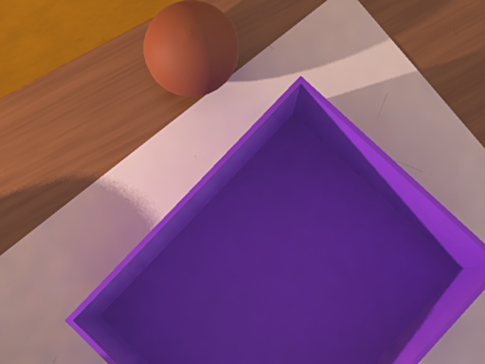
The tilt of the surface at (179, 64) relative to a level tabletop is 37°.
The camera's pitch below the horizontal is 82°.
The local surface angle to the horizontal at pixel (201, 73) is 49°.
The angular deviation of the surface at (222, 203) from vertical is 90°.
